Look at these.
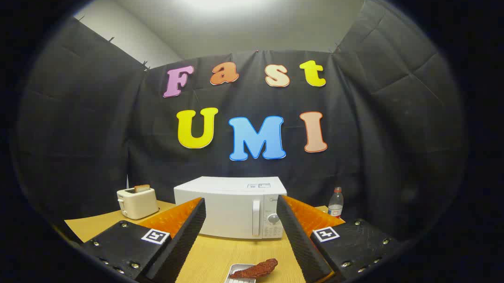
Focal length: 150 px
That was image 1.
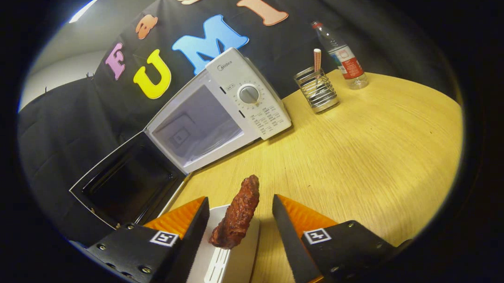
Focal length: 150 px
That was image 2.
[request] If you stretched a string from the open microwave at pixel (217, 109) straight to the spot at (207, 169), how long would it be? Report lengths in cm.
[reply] Close to 21.0 centimetres.
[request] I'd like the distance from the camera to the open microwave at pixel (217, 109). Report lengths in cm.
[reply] Maybe 34.4 centimetres.
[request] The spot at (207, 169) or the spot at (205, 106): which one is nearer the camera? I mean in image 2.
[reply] That's the spot at (205, 106).
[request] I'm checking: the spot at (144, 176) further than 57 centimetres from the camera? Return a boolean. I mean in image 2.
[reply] false
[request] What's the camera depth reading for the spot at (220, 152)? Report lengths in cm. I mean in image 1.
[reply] It's 92.4 centimetres away.
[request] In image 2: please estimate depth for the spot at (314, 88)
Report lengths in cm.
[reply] It's about 29.3 centimetres away.
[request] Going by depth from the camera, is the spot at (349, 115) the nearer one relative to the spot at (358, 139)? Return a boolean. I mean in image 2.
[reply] false
